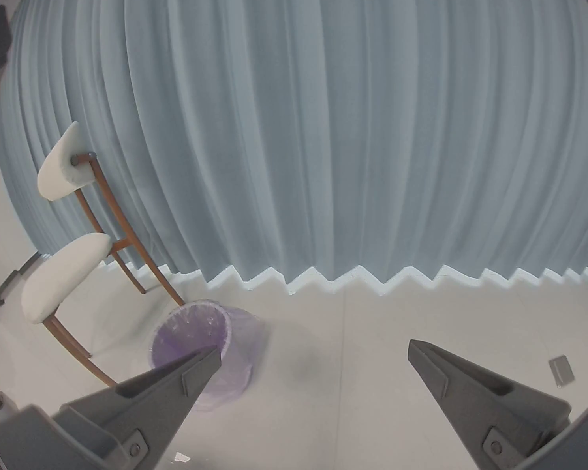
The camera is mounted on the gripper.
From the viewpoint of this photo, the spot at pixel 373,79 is 16.5 inches away.
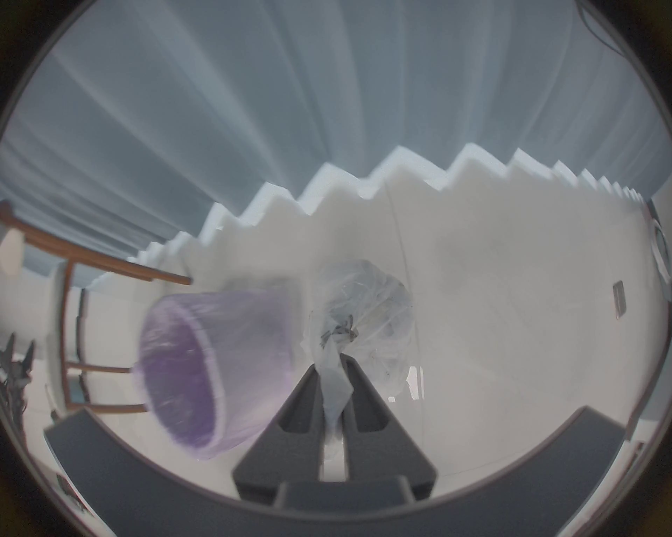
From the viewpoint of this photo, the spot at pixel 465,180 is 15.4 inches away.
